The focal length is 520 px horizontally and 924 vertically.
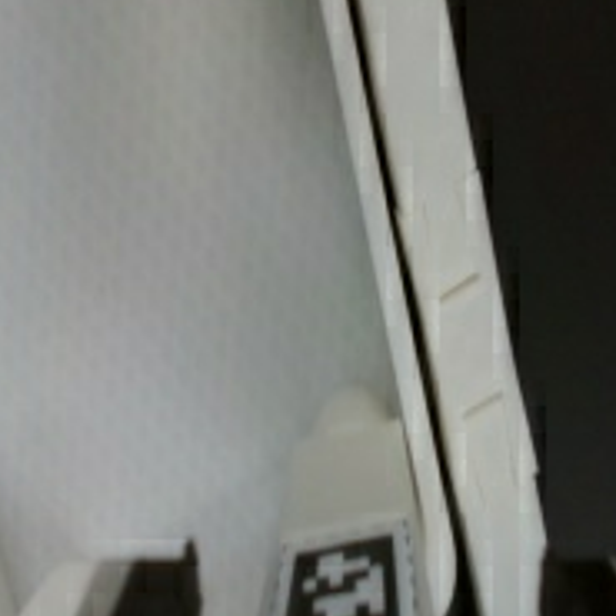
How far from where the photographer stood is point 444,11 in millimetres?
136

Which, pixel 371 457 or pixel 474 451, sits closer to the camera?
pixel 371 457

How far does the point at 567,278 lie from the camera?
16.4 cm

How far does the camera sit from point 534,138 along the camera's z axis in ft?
0.53

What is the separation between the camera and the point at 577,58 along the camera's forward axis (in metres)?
0.16

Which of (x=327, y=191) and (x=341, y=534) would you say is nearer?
(x=341, y=534)

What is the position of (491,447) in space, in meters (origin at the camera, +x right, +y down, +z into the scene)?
(0.052, 0.022, 0.146)

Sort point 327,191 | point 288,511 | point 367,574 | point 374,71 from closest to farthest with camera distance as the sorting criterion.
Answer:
point 367,574 < point 288,511 < point 374,71 < point 327,191

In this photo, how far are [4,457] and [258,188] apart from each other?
100 mm

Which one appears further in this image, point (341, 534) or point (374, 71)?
point (374, 71)

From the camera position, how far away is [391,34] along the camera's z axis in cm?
13.8

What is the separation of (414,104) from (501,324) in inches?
1.63

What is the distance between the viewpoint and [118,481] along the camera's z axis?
180 mm

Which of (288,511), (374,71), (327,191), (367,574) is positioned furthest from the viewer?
(327,191)

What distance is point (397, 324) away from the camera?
14.0 centimetres

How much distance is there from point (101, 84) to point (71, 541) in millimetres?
86

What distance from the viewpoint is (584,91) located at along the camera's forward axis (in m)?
0.16

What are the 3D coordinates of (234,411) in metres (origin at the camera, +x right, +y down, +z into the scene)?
(-0.024, 0.019, 0.175)

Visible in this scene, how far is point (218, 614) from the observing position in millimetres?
181

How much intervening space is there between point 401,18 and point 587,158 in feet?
0.23

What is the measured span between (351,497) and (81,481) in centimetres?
11.0

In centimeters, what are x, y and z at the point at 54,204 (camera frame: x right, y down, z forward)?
(-8.1, -1.8, 17.4)

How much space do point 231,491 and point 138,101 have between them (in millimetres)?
76
